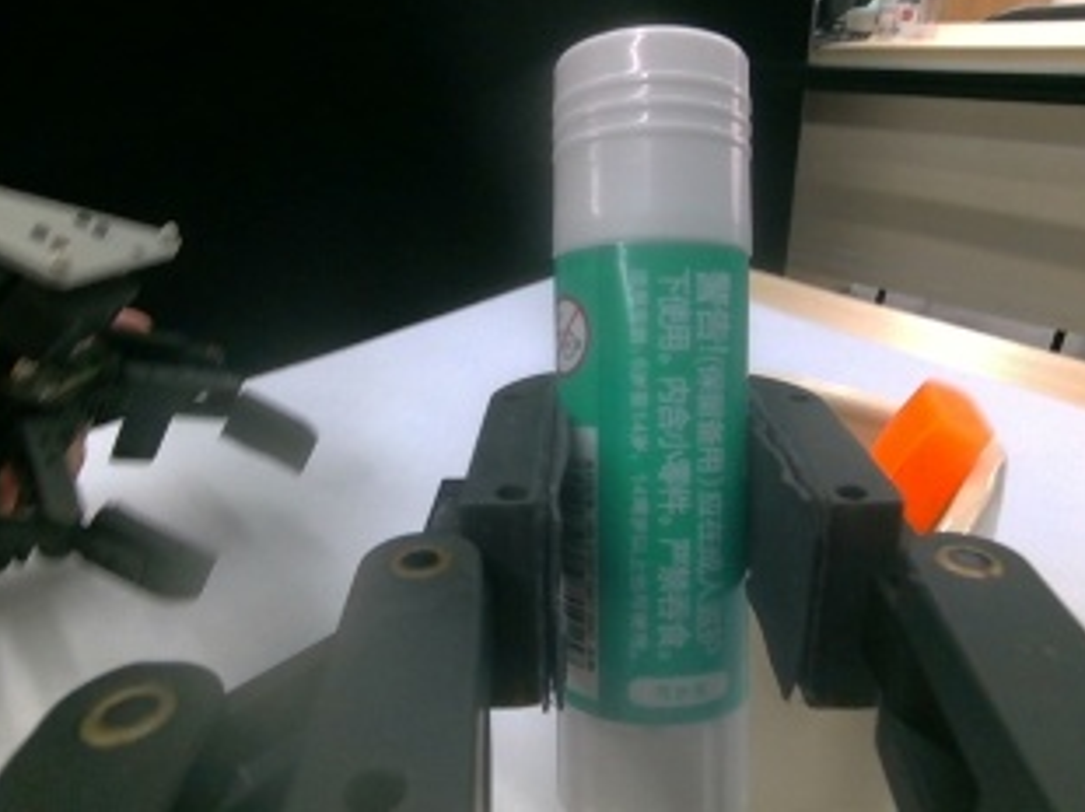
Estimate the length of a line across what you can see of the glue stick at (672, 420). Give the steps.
Physical span ≈ 2.0 cm
Edge pixels: (572, 420), (743, 420)
Span in pixels = 743 - 572 = 171 px
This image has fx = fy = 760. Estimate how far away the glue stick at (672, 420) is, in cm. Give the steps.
Distance = focal length * physical span / span in pixels = 760 * 2.0 / 171 = 8.9 cm
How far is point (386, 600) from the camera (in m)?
0.063
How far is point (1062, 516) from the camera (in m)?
0.320
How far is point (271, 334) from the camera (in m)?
0.963
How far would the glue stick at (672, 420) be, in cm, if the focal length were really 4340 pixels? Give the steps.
Distance = focal length * physical span / span in pixels = 4340 * 2.0 / 171 = 50.8 cm
